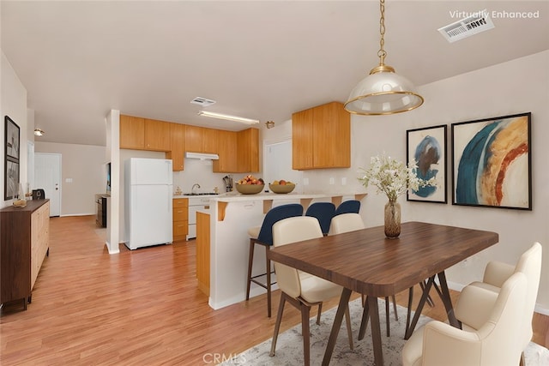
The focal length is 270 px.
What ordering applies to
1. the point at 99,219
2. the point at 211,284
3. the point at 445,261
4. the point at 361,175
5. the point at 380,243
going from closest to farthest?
1. the point at 445,261
2. the point at 380,243
3. the point at 211,284
4. the point at 361,175
5. the point at 99,219

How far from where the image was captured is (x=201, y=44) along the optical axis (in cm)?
240

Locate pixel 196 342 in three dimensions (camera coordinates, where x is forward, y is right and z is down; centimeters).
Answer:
(204, -58, 120)

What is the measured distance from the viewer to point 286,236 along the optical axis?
187 centimetres

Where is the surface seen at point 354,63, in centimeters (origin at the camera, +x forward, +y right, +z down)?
(278, 82, -122)

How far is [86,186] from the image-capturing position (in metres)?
8.97

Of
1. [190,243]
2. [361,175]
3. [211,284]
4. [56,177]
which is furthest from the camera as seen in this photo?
[56,177]

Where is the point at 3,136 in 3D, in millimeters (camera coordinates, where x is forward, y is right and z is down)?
(2674, -2674, -456)

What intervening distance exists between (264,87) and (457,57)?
82.4 inches

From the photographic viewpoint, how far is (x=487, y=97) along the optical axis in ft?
9.35

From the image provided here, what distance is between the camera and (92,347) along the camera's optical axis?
1974 millimetres

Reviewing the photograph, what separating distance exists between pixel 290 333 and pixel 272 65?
2.52 m

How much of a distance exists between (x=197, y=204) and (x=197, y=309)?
328 centimetres

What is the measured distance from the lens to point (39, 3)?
1.88m

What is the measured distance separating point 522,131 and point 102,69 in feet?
14.1

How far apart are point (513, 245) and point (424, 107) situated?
1765 millimetres

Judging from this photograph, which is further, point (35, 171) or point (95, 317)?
point (35, 171)

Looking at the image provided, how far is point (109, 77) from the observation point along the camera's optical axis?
10.3 feet

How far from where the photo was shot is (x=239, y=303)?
2.70m

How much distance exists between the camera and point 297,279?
167 centimetres

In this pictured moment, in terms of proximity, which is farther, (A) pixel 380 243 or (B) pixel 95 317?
(B) pixel 95 317

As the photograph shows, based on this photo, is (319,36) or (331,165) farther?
(331,165)

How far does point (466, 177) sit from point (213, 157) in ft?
15.6
